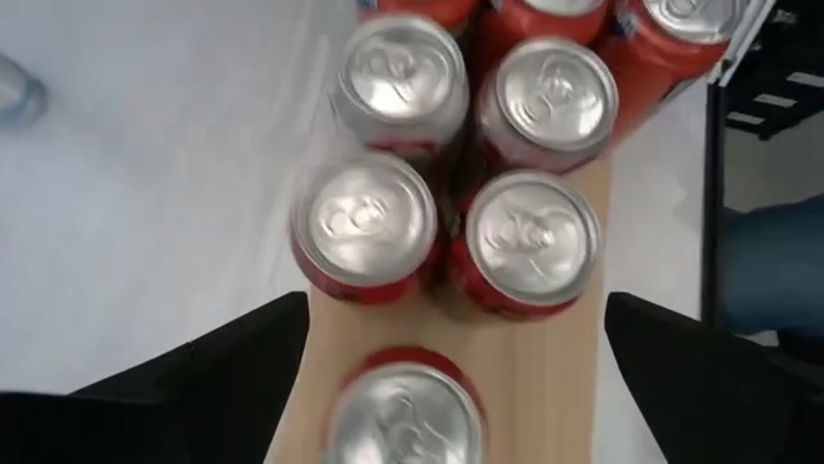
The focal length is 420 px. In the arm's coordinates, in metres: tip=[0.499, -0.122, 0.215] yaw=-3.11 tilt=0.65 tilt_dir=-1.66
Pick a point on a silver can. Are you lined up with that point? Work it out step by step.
Silver can: at (402, 90)
Going straight down, the gripper lands at: (410, 341)
Error right in the picture ≈ -0.012 m
Error up in the picture ≈ 0.096 m
Picture right, in the arm's axes = (cos(yaw), sin(yaw)) = (cos(-3.11), sin(-3.11)) = (-1.000, -0.032)
Picture up, in the arm's axes = (-sin(yaw), cos(yaw)) = (0.032, -1.000)
Move = error right * picture right + error up * picture up = -0.012 * (-1.000, -0.032) + 0.096 * (0.032, -1.000) = (0.015, -0.096) m
New position = tip + move = (0.499, -0.122) + (0.015, -0.096) = (0.514, -0.218) m
Distance to move = sqrt(0.015^2 + (-0.096)^2) = 0.097 m
Lined up (within 0.02 m)? 0.097 >= 0.02, so no
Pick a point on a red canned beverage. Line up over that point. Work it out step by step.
Red canned beverage: at (664, 45)
Going straight down, the gripper lands at: (410, 341)
Error right in the picture ≈ 0.116 m
Error up in the picture ≈ 0.132 m
Picture right, in the arm's axes = (cos(yaw), sin(yaw)) = (cos(-3.11), sin(-3.11)) = (-1.000, -0.032)
Picture up, in the arm's axes = (-sin(yaw), cos(yaw)) = (0.032, -1.000)
Move = error right * picture right + error up * picture up = 0.116 * (-1.000, -0.032) + 0.132 * (0.032, -1.000) = (-0.112, -0.136) m
New position = tip + move = (0.499, -0.122) + (-0.112, -0.136) = (0.387, -0.258) m
Distance to move = sqrt((-0.112)^2 + (-0.136)^2) = 0.176 m
Lined up before the move (within 0.02 m)? 0.176 >= 0.02, so no
